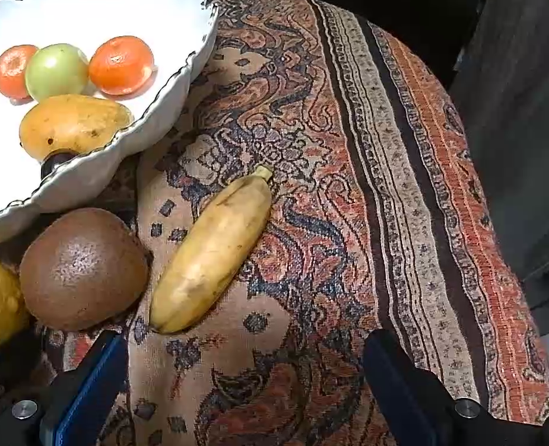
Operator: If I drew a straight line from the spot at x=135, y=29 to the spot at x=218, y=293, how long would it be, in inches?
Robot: about 9.2 in
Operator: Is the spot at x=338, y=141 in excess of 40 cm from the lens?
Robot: nope
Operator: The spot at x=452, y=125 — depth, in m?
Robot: about 0.240 m
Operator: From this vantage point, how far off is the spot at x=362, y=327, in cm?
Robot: about 16.4 cm
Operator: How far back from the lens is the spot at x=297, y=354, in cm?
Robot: about 15.8 cm
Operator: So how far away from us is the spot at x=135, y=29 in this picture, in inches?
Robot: about 10.2 in
